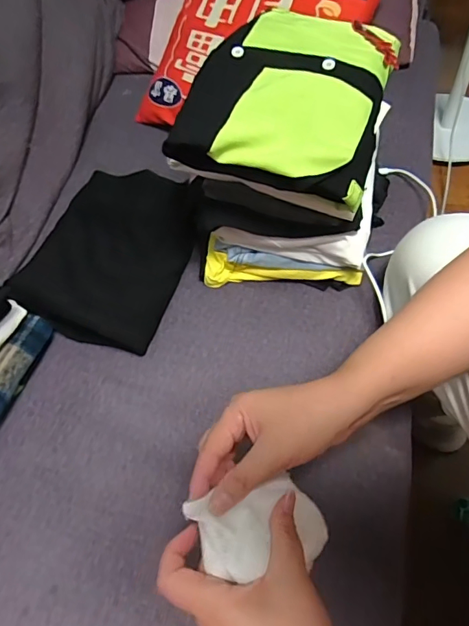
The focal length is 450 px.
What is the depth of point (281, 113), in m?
0.491
